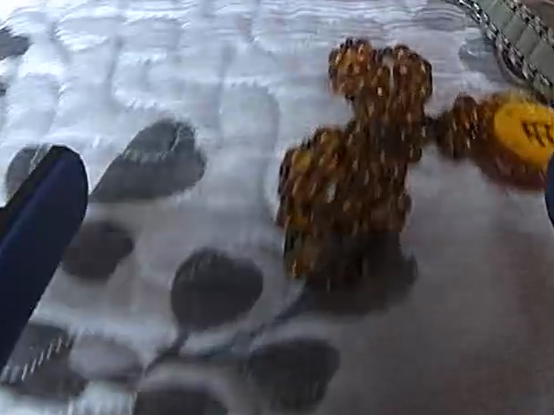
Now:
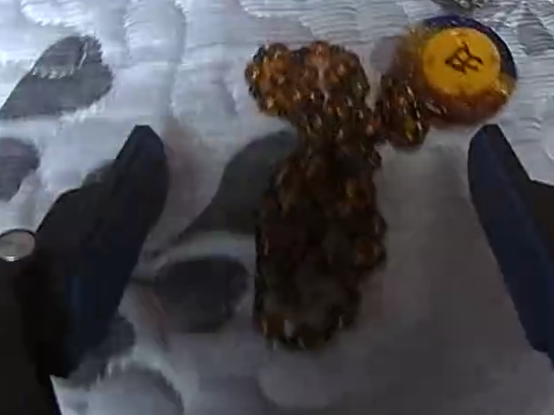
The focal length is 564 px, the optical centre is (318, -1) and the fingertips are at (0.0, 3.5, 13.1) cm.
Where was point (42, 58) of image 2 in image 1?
[134, 142]
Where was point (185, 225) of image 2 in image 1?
[281, 308]
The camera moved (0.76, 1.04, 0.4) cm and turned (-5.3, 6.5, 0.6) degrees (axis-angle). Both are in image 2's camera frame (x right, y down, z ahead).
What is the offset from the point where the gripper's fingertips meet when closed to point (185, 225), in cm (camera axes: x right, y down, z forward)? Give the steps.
Same point in image 1: (281, 308)
Lens distortion: too large to triangulate
Depth by eye ≈ 11.4 cm
Right of the camera ≈ -2.9 cm
Down from the camera ≈ 4.9 cm
Offset = (right, down, depth) - fingertips = (-2.9, 4.9, 11.4) - (0.0, 3.5, 13.1) = (-2.9, 1.4, -1.7) cm
Between the fingers? maybe
